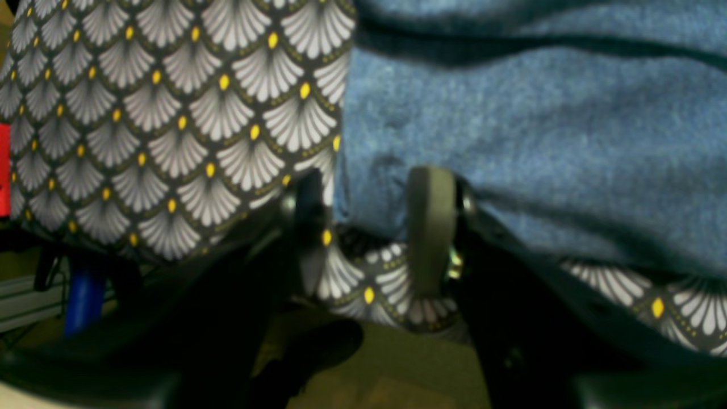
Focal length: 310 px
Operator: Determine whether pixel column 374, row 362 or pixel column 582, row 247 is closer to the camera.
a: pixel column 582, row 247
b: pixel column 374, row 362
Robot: a
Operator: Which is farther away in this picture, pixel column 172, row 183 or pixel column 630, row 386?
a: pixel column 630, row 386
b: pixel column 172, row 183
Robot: b
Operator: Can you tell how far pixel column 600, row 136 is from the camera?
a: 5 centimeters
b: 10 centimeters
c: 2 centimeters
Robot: b
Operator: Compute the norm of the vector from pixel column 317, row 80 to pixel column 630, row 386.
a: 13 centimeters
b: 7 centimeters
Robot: a
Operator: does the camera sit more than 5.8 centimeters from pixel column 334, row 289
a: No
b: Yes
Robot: b
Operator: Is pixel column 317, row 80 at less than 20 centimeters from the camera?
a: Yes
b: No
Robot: a
